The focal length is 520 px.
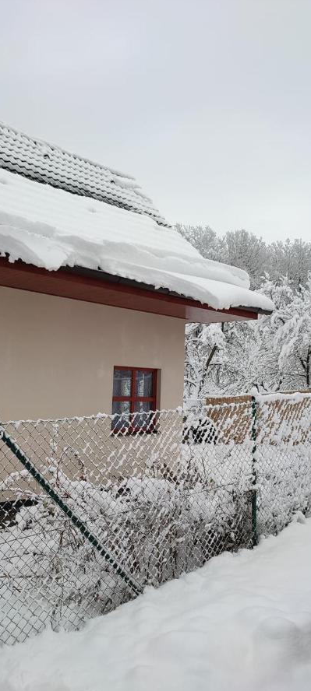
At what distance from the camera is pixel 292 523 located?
5215 millimetres

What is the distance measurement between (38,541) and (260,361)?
18101 mm

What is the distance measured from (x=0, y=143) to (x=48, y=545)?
739cm

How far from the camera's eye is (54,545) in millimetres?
3567

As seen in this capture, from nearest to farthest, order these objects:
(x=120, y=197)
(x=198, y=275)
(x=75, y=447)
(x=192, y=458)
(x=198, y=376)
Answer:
(x=192, y=458) < (x=75, y=447) < (x=198, y=275) < (x=120, y=197) < (x=198, y=376)

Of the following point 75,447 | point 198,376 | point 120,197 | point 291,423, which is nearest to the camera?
point 291,423

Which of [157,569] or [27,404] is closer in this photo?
[157,569]

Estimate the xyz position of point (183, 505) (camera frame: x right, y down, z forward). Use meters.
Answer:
(0.22, 1.26, 4.07)

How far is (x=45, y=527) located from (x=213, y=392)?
1686 cm

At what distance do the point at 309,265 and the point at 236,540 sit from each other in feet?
93.6

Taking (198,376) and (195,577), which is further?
(198,376)

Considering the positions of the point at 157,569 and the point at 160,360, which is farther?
the point at 160,360

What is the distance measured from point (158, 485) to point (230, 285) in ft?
15.7

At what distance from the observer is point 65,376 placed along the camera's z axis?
22.4 feet

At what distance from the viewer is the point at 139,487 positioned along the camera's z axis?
3.87 meters

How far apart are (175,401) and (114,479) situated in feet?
14.7

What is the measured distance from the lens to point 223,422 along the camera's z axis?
4839mm

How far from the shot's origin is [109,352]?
7.36 m

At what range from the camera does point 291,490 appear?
17.3ft

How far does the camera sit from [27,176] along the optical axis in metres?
8.57

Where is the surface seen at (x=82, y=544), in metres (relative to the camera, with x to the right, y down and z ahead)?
(-0.50, 1.36, 3.53)

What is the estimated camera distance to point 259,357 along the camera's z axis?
20927 millimetres

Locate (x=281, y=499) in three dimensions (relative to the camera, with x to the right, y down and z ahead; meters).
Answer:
(1.25, 1.53, 5.13)
